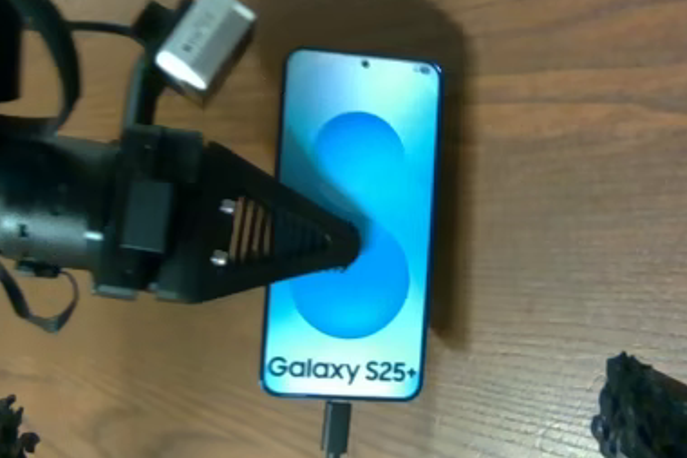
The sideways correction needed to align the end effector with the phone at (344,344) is 2.6 centimetres to the right.
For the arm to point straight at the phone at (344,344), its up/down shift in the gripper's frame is 8.7 centimetres down.
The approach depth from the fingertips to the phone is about 14.0 centimetres.
